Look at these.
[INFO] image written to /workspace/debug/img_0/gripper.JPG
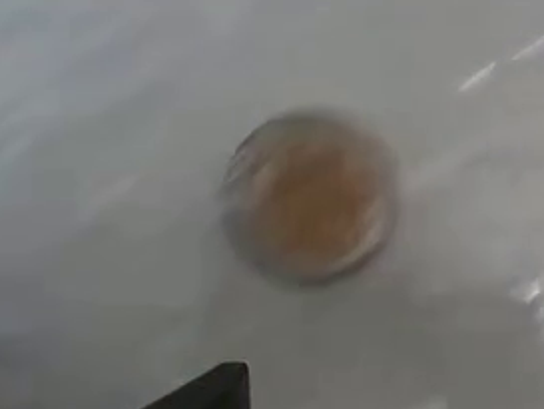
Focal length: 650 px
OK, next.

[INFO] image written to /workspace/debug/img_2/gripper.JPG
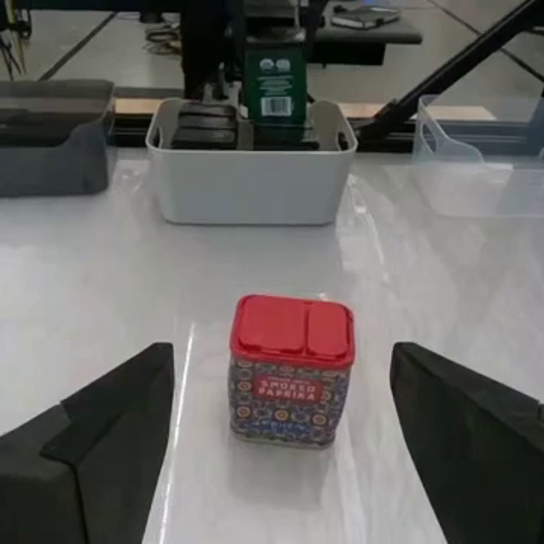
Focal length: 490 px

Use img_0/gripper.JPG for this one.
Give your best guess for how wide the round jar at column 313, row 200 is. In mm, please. Approximately 52 mm.
